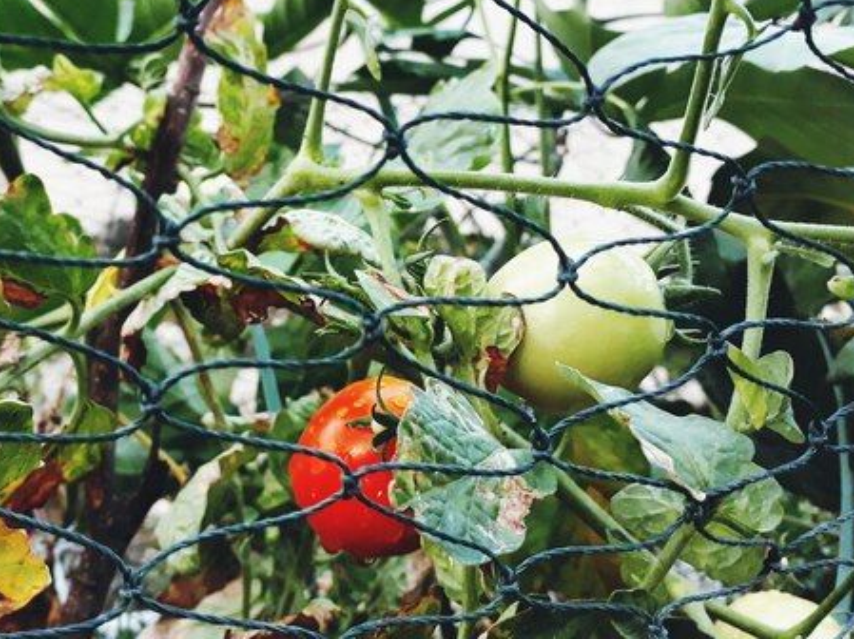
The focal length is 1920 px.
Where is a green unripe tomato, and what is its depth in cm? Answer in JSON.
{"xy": [581, 324], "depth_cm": 58.6}
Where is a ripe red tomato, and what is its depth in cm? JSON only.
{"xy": [356, 455], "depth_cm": 59.1}
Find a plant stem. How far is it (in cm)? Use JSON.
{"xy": [54, 348], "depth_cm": 63.0}
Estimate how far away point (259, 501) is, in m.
0.726
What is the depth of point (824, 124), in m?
0.770
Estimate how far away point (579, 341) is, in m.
0.586
